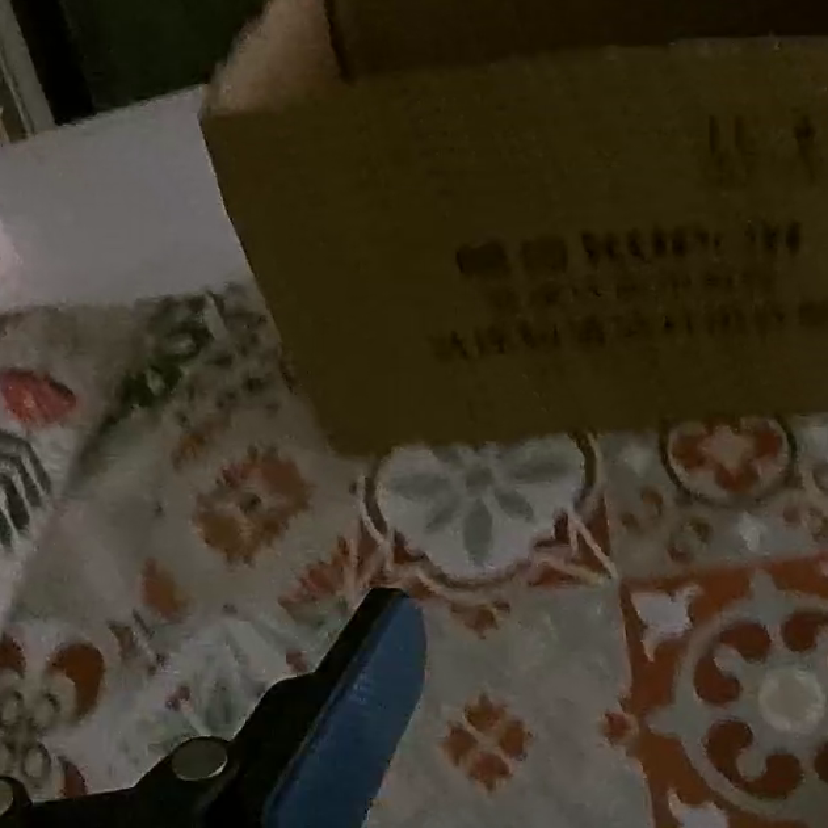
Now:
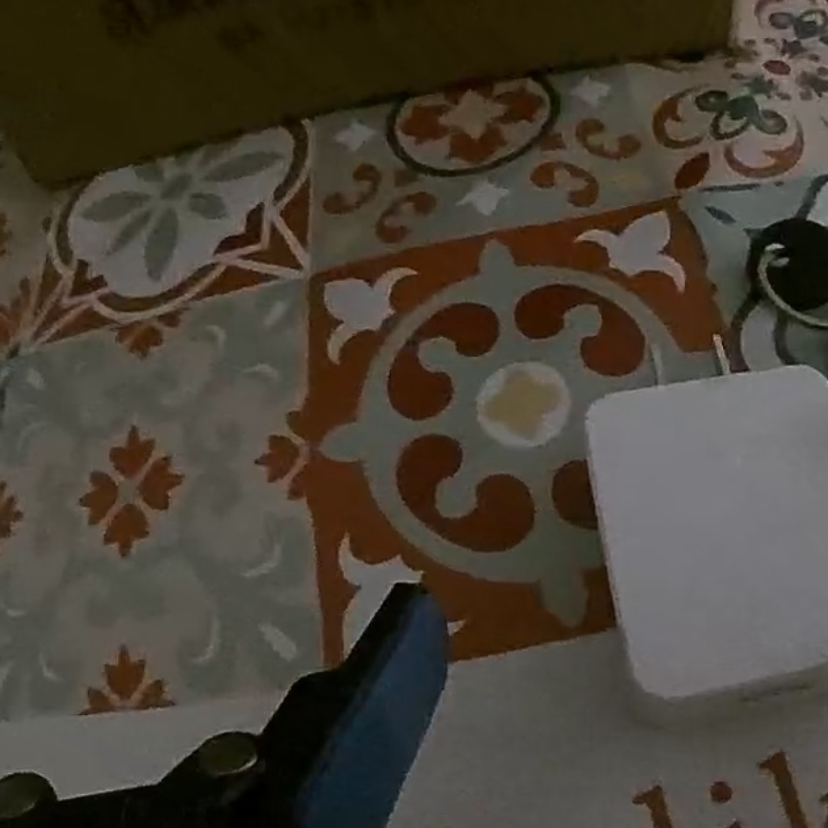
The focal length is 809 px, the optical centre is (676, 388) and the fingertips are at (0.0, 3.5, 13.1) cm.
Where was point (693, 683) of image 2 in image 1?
out of view
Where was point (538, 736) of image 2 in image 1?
out of view
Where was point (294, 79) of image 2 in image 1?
[583, 402]
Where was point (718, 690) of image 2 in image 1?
out of view
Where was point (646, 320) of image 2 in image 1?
out of view
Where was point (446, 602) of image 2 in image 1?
out of view
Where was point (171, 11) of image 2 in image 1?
[494, 349]
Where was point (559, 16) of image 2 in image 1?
[801, 377]
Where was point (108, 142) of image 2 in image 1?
[410, 427]
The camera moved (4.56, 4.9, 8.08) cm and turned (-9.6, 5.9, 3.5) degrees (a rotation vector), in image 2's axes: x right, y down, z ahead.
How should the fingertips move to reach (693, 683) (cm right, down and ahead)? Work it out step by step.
Same point in image 1: out of view, so can't triangulate
Estimated depth: about 11.1 cm
Right of the camera: about 0.2 cm
Down from the camera: about 4.2 cm
Offset = (right, down, depth) - fingertips = (0.2, 4.2, 11.1) - (0.0, 3.5, 13.1) = (0.2, 0.7, -2.0) cm
Would the fingertips close on that exact spot? yes
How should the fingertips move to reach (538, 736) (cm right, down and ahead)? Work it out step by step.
Same point in image 1: out of view, so can't triangulate
Estimated depth: about 12.6 cm
Right of the camera: about -2.3 cm
Down from the camera: about 5.9 cm
Offset = (right, down, depth) - fingertips = (-2.3, 5.9, 12.6) - (0.0, 3.5, 13.1) = (-2.3, 2.4, -0.5) cm
Would the fingertips close on that exact spot? no
